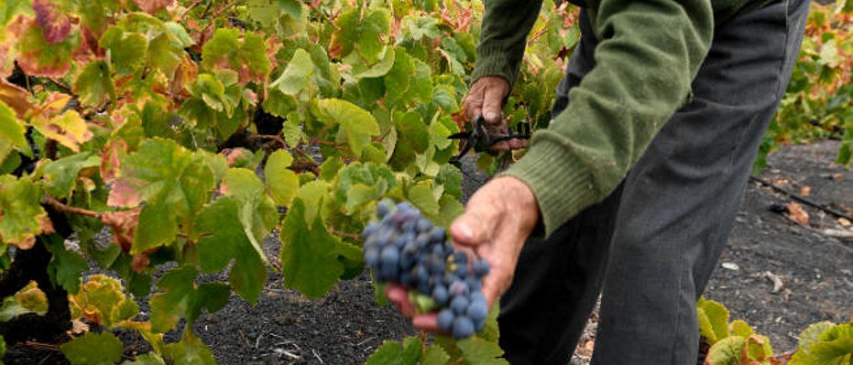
Query: Work out how far the bunch of grapes at <426, 268> is from the pruning shears at <487, 137>.
Result: 0.89 metres
Query: Find the distance between the bunch of grapes and the camera.
Result: 1.29 metres
Query: Which is nearer to us in this shot, the pruning shears or the green leaf at <163, 190>?
Result: The green leaf
Query: Pick the farther one: point <704, 190> or point <127, 190>.
Result: Point <704, 190>
Query: How far back from the lens is point <680, 126>?
Result: 1.77 metres
